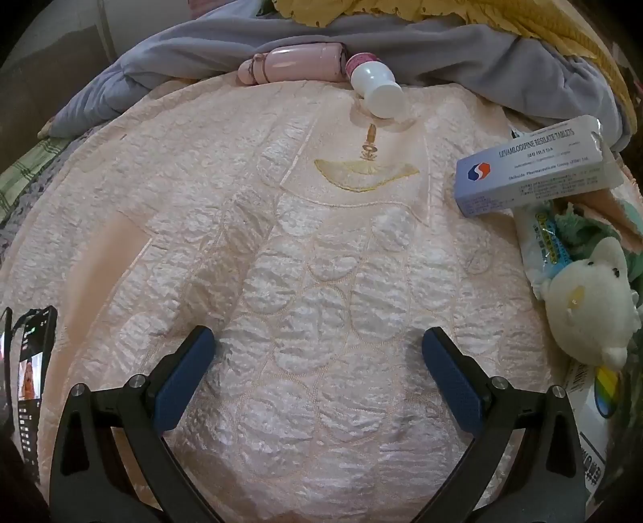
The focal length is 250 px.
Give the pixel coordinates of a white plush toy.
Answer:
(586, 297)

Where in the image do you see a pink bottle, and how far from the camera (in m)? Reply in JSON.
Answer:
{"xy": [293, 64], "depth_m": 0.246}

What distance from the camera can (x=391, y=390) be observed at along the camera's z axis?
0.279ft

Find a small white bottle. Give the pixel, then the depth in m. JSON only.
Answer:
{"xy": [375, 86], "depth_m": 0.176}

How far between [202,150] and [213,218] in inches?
3.55

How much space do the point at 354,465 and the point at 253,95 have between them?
33.9 centimetres

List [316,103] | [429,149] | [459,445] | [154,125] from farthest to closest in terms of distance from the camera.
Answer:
1. [154,125]
2. [316,103]
3. [429,149]
4. [459,445]

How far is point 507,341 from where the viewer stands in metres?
0.090

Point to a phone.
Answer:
(36, 374)

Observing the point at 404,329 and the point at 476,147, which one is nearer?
the point at 404,329

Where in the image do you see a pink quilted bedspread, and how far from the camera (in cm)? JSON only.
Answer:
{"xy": [249, 241], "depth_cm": 12.3}

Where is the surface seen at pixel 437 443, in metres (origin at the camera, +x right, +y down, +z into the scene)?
(0.047, 0.071, 0.069)

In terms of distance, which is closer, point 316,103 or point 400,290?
point 400,290

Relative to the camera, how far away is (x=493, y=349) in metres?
0.089

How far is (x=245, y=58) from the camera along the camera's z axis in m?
0.274

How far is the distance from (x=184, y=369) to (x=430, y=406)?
0.309 feet

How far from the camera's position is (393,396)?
3.30 inches

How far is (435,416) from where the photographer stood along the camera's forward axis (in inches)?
3.02

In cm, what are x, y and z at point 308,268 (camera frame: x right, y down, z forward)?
(-0.5, 0.3, 11.6)

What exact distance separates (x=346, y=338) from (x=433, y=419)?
5.1 centimetres

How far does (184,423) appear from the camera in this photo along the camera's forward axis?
0.249ft

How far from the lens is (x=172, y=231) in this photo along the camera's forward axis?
0.408ft

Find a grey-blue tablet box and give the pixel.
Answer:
[530,169]
